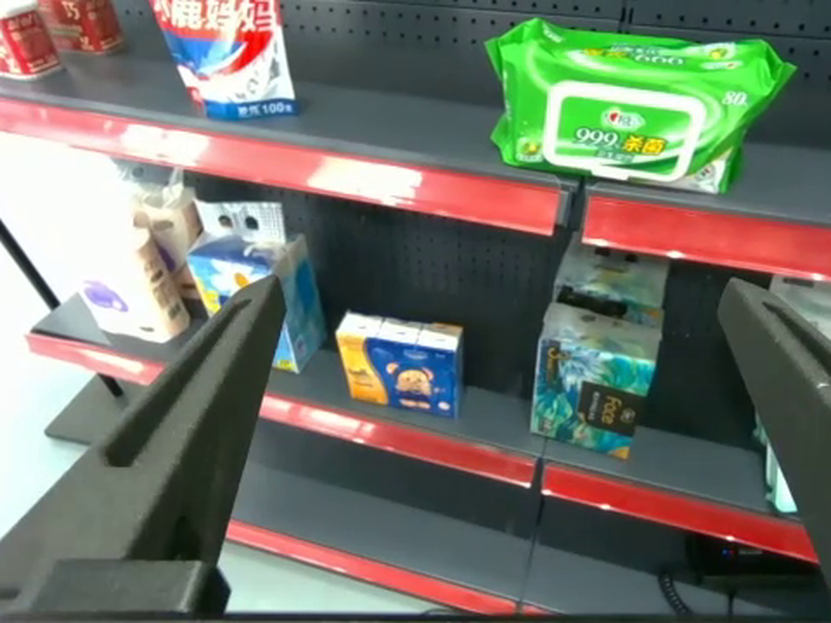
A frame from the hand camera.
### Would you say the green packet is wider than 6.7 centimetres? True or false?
true

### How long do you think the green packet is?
18.8 centimetres

